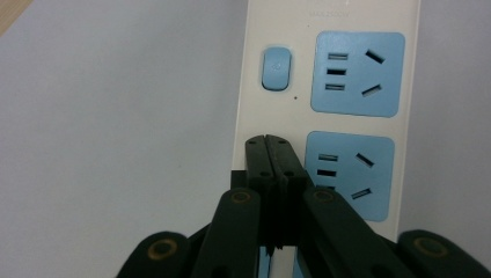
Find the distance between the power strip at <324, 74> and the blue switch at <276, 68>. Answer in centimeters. 2.0 cm
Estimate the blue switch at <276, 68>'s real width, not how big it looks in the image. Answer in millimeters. 11 mm
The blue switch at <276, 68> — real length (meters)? 0.019 m
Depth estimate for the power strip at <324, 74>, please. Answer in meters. 0.105 m
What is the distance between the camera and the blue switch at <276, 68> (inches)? 4.2 in
